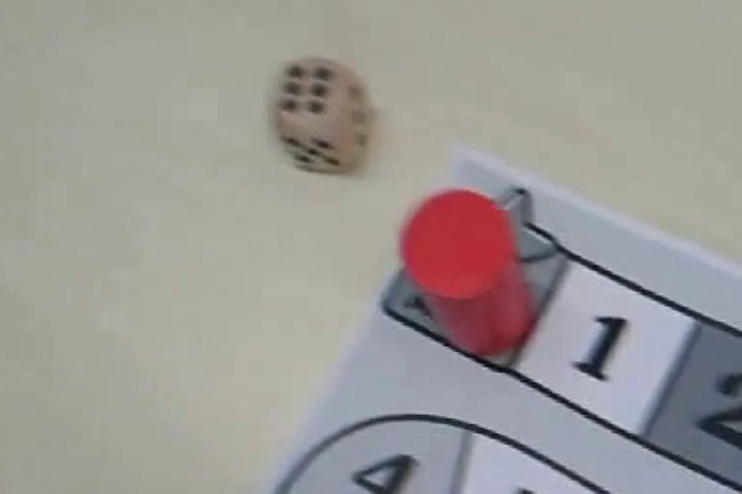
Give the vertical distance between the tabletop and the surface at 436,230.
0.055 m
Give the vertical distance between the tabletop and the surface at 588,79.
0.000 m
